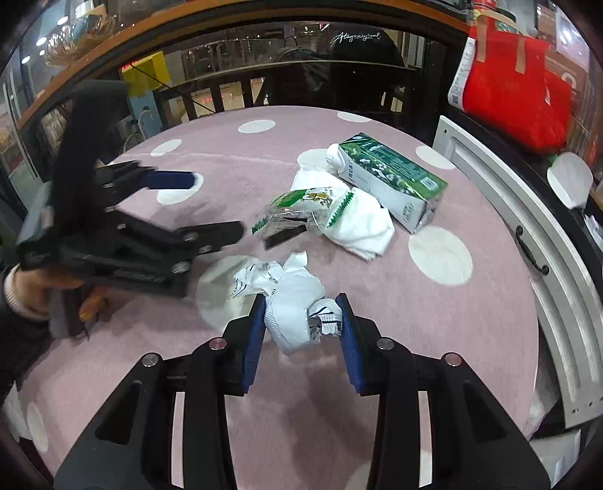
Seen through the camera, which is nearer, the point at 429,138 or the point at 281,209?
the point at 281,209

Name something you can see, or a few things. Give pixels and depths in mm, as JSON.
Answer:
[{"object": "crumpled white wrapper", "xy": [292, 301], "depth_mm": 109}]

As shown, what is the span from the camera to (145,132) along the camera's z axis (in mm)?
641

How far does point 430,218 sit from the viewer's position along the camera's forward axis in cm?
21.2

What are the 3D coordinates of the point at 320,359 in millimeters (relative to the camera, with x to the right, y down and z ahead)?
(12, 77, 141)

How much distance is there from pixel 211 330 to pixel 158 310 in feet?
0.184

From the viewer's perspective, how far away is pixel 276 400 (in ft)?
0.404

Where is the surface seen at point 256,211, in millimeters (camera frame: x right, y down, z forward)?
(-48, -34, 235)

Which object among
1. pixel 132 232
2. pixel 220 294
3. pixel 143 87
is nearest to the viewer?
pixel 132 232

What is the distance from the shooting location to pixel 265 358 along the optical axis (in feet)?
0.466

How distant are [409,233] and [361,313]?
0.098 metres

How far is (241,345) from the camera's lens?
7.9 centimetres

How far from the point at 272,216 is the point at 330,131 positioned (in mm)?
254

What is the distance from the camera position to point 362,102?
3.310 feet

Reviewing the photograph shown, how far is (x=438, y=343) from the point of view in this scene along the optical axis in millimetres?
139

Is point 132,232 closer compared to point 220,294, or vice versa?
point 132,232

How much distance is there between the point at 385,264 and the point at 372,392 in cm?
13.6

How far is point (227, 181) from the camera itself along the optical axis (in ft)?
0.902
